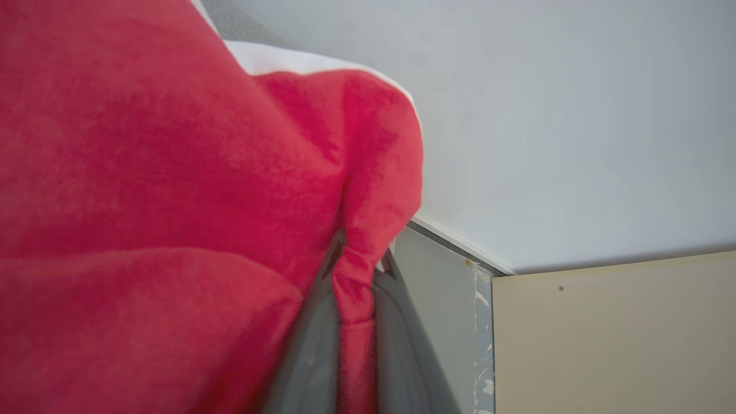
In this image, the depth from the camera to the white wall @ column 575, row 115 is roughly 14.0in.
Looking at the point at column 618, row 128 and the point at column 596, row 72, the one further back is the point at column 618, row 128.
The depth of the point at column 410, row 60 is 13.4in.
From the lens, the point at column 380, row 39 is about 12.8in away.
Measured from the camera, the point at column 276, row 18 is 12.7in away.
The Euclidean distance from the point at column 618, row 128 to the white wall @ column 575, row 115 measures 2.5in.
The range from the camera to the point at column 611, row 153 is 15.4in.
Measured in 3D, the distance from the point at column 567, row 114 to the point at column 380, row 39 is 10.1in.
